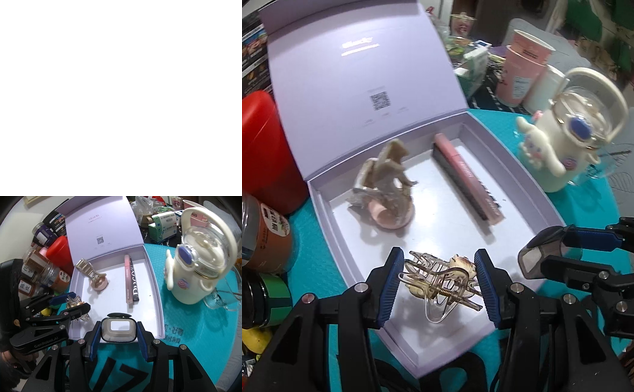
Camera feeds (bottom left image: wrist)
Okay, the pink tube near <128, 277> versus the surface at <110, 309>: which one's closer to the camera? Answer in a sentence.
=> Of the pink tube near <128, 277> and the surface at <110, 309>, nearest the camera position is the pink tube near <128, 277>.
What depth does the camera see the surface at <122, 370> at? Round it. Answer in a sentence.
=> The surface at <122, 370> lies at roughly 18 cm from the camera.
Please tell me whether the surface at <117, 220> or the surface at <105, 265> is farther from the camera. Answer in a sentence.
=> Between the surface at <105, 265> and the surface at <117, 220>, the one that lies farther from the camera is the surface at <105, 265>.
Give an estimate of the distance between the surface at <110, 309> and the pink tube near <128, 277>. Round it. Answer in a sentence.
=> The surface at <110, 309> and the pink tube near <128, 277> are 9 cm apart.
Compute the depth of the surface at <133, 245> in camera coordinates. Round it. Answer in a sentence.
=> In camera coordinates, the surface at <133, 245> has a depth of 21 cm.
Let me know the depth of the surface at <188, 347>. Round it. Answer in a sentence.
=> Along the camera's viewing axis, the surface at <188, 347> is 15 cm out.
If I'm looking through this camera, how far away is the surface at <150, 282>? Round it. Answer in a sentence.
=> The range from the camera to the surface at <150, 282> is 22 cm.
